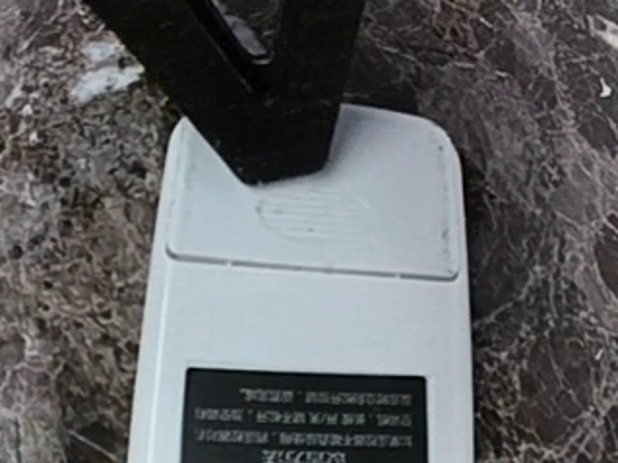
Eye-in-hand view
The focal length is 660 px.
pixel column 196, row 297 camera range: 0.10 m
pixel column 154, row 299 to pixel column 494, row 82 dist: 0.10 m
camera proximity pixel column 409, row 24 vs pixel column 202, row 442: pixel column 202, row 442
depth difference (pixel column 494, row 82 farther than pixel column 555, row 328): 0.03 m
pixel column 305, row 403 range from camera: 0.10 m
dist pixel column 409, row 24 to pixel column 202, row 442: 0.11 m
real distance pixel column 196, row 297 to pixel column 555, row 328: 0.07 m
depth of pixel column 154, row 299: 0.10 m
